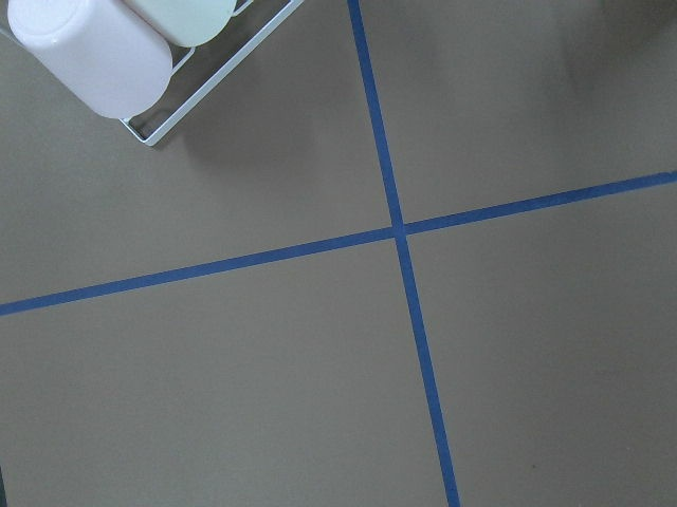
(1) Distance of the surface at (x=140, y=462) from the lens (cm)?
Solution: roughly 44 cm
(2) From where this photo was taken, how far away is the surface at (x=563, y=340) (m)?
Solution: roughly 0.42 m
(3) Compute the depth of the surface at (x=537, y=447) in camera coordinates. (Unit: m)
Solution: roughly 0.42 m
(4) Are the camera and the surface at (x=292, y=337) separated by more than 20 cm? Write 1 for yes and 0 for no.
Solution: 1
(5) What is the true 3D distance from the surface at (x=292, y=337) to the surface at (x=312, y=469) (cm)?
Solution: roughly 12 cm
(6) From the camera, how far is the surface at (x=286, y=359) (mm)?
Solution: roughly 435 mm
